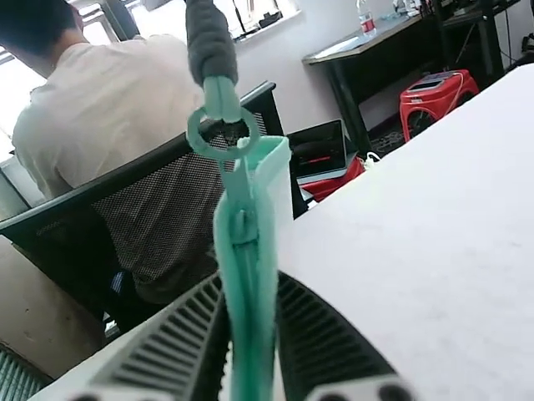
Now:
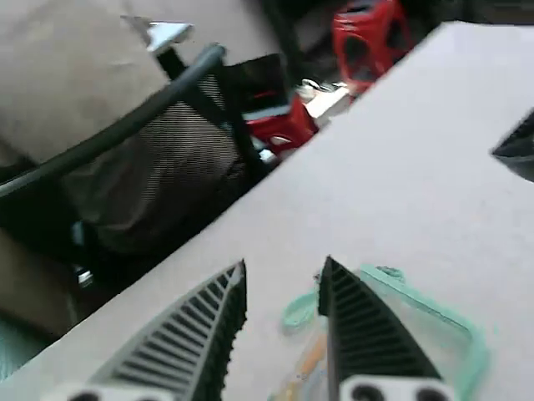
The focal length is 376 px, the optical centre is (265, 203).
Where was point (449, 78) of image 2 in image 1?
out of view
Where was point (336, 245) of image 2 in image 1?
[419, 277]
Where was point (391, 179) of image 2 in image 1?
[502, 209]
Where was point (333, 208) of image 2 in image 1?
[420, 237]
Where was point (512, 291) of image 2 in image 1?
out of view
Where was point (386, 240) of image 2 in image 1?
[488, 276]
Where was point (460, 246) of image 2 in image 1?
out of view
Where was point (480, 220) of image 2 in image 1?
out of view
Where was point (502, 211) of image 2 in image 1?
out of view
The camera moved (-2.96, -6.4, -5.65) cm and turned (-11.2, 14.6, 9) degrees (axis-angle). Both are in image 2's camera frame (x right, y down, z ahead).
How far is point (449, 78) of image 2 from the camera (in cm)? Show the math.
Same point in image 1: out of view, so can't triangulate
Depth by eye ~ 48.1 cm
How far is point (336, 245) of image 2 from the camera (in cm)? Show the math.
Same point in image 1: (419, 277)
Lens distortion: small
With the camera's turn undone = (419, 277) rotated by (11.2, -14.6, -9) degrees = (318, 184)
Disparity in y = 184 - 245 = -61 px
Pixels from centre = 184 - 203 = -19 px
Depth = (focal length * move down - pixels from centre * move ahead) / disparity = (376 * (-6.4) - (-19) * (-5.65)) / (-61) = (-2406.4 - 107.35) / (-61) = -2513.75 / (-61) = 41.2 cm
